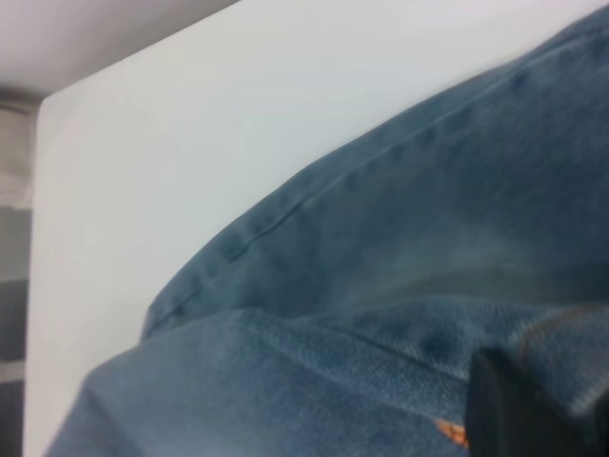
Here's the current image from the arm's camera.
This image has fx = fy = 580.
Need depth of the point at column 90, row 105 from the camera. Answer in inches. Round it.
23 inches.
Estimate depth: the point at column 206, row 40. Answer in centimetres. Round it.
43 centimetres.
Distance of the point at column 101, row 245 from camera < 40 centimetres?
No.
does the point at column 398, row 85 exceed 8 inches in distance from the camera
Yes.
